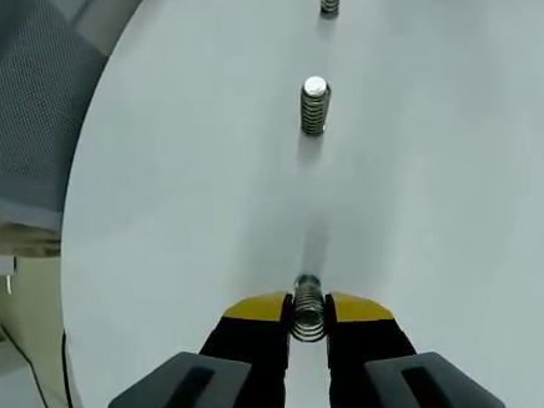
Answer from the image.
Estimate the camera's range to pixel <469, 359>.
Answer: 14.3cm, roughly.
What's the distance to pixel <368, 48> from the camera position?
Answer: About 17.4cm.
For this image, determine the depth of pixel <472, 220>.
Answer: The depth is 15.3cm.
How much distance separates the camera from pixel <468, 271>?
Answer: Looks like 15.1cm.
Checking: how far is pixel <271, 104> from my camera right now?
Answer: It's roughly 18.0cm from the lens.
